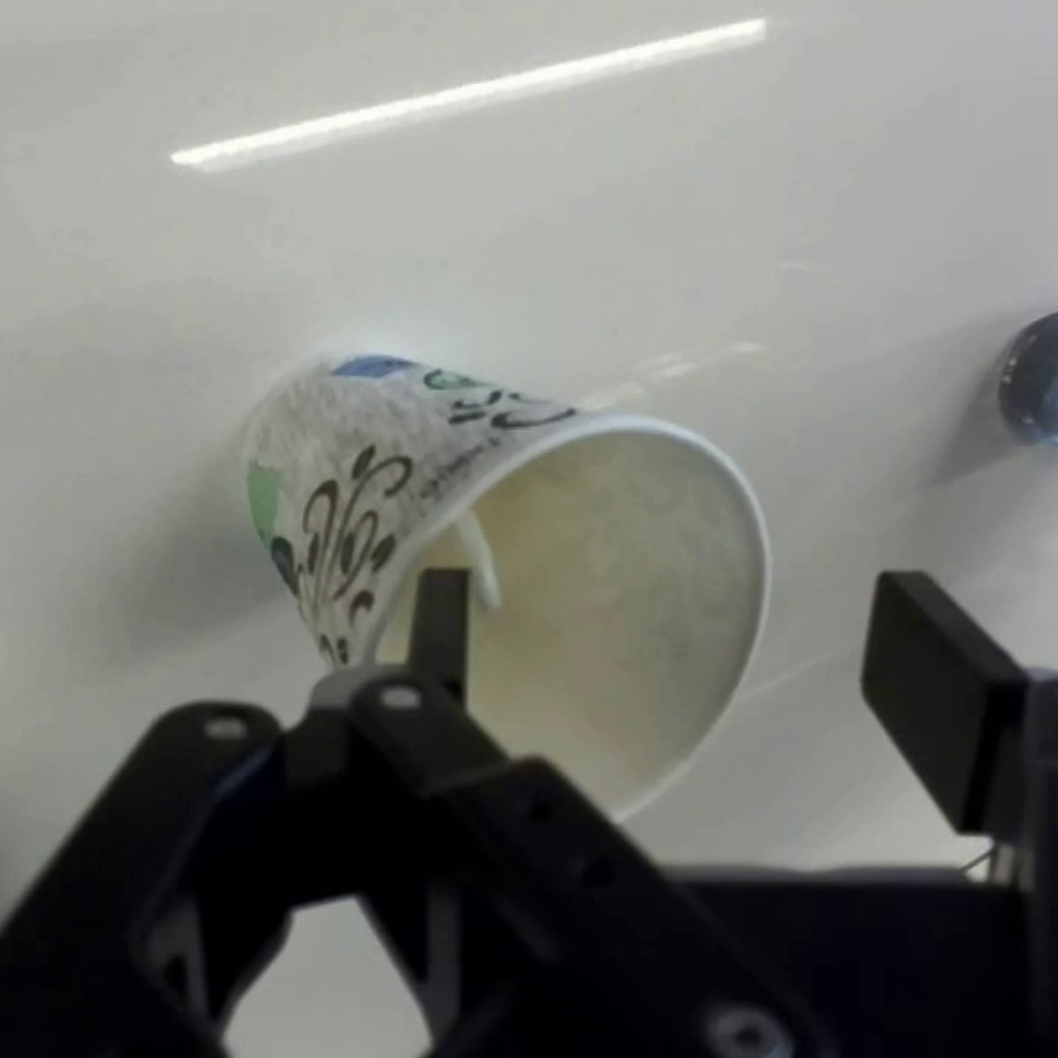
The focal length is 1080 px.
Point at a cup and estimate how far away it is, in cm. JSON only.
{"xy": [418, 472], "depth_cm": 19.1}
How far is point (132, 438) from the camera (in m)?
0.257
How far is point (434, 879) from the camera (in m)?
0.103
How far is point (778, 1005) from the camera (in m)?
0.071
